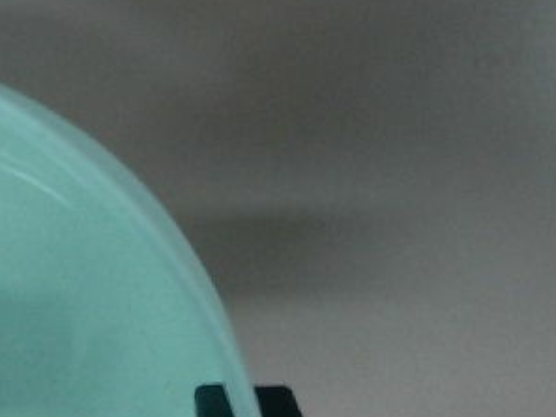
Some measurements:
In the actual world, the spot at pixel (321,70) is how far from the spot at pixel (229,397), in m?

0.132 metres

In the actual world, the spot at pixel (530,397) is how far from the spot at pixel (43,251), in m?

0.176 metres

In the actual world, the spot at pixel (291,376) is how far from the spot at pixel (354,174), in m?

0.068 metres

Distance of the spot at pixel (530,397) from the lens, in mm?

Looks like 287 millimetres.

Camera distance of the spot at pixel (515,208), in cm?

27.3 centimetres or so.

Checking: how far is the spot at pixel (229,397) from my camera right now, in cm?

About 15.5 centimetres.

